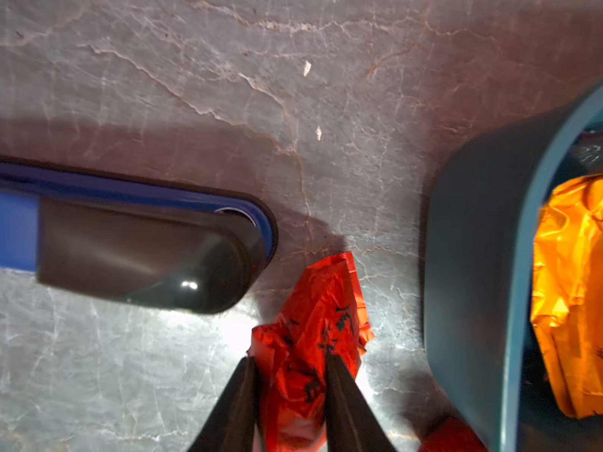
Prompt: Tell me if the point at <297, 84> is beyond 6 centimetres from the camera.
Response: Yes

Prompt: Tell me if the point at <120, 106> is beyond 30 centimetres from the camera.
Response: No

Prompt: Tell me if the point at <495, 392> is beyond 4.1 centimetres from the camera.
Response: Yes

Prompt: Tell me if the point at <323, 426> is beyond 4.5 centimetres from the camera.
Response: Yes

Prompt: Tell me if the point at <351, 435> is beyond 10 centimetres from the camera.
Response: No

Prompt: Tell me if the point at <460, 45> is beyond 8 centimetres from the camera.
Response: Yes

